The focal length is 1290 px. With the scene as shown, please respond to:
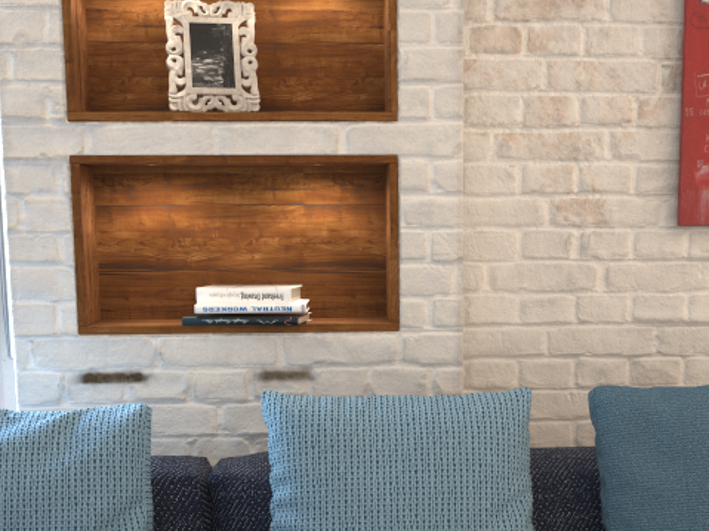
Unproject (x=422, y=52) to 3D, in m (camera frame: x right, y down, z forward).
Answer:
(0.14, -0.44, 2.78)

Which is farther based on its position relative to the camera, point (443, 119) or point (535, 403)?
point (535, 403)

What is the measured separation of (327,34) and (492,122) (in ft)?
1.34

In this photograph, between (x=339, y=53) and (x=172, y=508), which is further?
(x=339, y=53)

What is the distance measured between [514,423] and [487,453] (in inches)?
3.4

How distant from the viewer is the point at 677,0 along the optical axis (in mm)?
2966

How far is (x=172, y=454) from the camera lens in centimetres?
279

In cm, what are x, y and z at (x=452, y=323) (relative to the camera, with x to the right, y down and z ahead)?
(21, 13, 280)

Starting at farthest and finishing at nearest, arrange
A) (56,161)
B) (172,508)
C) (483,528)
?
(56,161), (172,508), (483,528)

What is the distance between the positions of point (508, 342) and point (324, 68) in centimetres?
74

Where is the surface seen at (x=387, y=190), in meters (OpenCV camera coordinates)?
(0.07, -0.16, 2.89)

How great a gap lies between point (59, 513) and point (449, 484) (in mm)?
722

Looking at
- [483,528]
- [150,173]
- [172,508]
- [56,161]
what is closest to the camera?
[483,528]

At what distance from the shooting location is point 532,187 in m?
2.97

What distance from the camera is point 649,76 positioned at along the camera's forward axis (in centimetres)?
297

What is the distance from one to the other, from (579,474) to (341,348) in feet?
1.93

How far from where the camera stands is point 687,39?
2.94 metres

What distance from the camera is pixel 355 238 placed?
9.71ft

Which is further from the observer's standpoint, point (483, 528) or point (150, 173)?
point (150, 173)

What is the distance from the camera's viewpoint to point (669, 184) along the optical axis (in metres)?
2.98

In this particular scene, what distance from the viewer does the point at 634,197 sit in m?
2.98

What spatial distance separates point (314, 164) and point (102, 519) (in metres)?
0.92

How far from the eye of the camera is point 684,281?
9.80 ft
